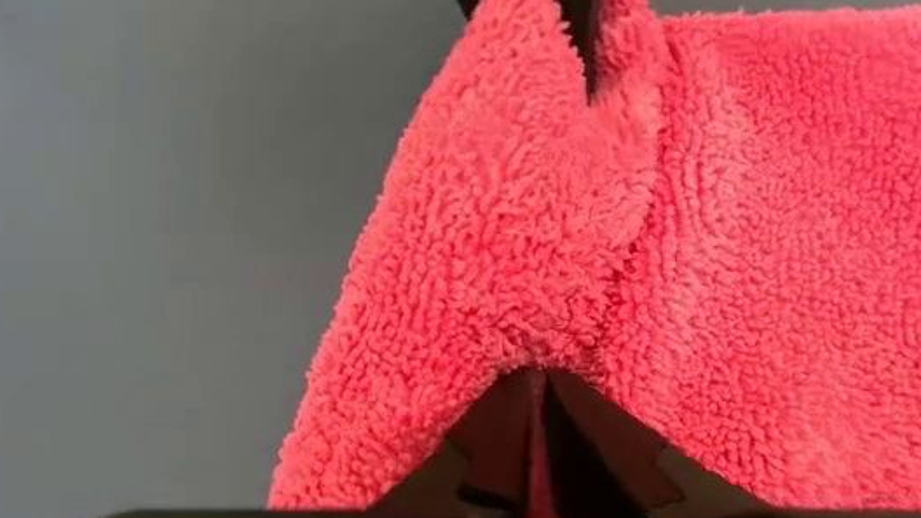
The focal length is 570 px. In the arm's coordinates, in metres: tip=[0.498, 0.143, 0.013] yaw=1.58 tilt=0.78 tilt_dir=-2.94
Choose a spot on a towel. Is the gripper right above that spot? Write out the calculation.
Towel: at (707, 245)
Going straight down, the gripper lands at: (542, 409)
Offset right in the picture ≈ 0.037 m
Offset up in the picture ≈ 0.032 m
Picture right, in the arm's axes = (cos(yaw), sin(yaw)) = (cos(1.58), sin(1.58)) = (-0.009, 1.000)
Picture up, in the arm's axes = (-sin(yaw), cos(yaw)) = (-1.000, -0.009)
Move = offset right * picture right + offset up * picture up = 0.037 * (-0.009, 1.000) + 0.032 * (-1.000, -0.009) = (-0.032, 0.037) m
New position = tip + move = (0.498, 0.143) + (-0.032, 0.037) = (0.466, 0.180) m
Length of the move = sqrt((-0.032)^2 + 0.037^2) = 0.049 m
Lined up (within 0.02 m)? 0.049 >= 0.02, so no
